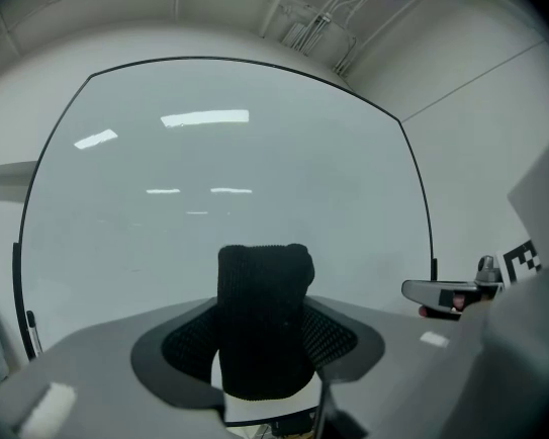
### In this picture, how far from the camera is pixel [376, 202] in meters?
0.332

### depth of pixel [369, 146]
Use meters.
0.377

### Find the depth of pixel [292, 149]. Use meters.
0.289

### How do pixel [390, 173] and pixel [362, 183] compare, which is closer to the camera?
pixel [362, 183]

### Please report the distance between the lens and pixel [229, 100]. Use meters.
0.275

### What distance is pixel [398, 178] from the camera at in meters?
0.393

